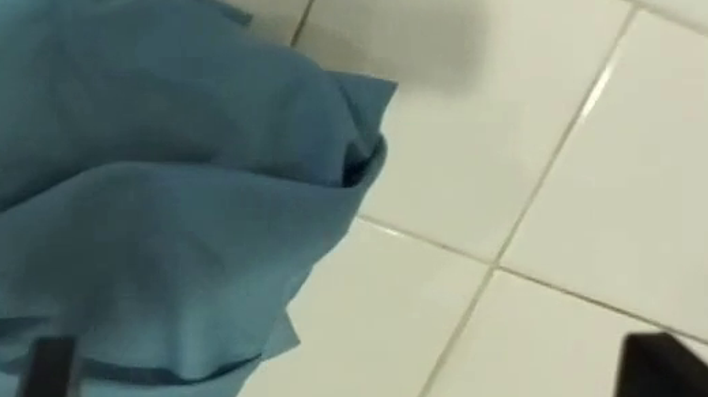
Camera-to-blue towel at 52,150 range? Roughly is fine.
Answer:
31 centimetres
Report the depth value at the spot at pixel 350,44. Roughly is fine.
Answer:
38 centimetres
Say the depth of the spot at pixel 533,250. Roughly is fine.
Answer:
43 centimetres
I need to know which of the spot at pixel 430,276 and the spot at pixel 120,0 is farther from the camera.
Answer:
the spot at pixel 430,276
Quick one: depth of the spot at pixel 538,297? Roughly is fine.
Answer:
43 centimetres
